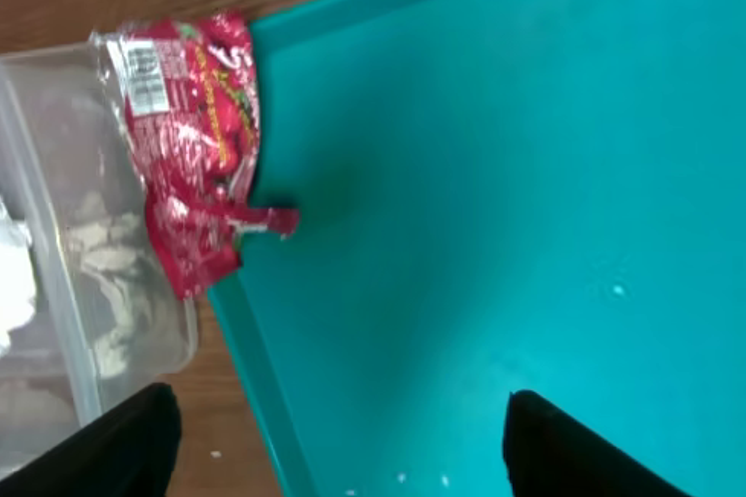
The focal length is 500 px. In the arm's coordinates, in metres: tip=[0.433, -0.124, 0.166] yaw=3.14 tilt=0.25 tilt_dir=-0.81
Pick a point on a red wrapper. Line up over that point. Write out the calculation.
Red wrapper: at (177, 66)
Going straight down, the gripper lands at: (399, 212)
Error right in the picture ≈ -0.098 m
Error up in the picture ≈ 0.070 m
Picture right, in the arm's axes = (cos(yaw), sin(yaw)) = (cos(3.14), sin(3.14)) = (-1.000, 0.002)
Picture up, in the arm's axes = (-sin(yaw), cos(yaw)) = (-0.002, -1.000)
Move = error right * picture right + error up * picture up = -0.098 * (-1.000, 0.002) + 0.070 * (-0.002, -1.000) = (0.098, -0.070) m
Target = tip + move = (0.433, -0.124) + (0.098, -0.070) = (0.531, -0.194) m
Distance to move = sqrt(0.098^2 + (-0.070)^2) = 0.120 m
Already lined up (within 0.02 m)? 0.120 >= 0.02, so no
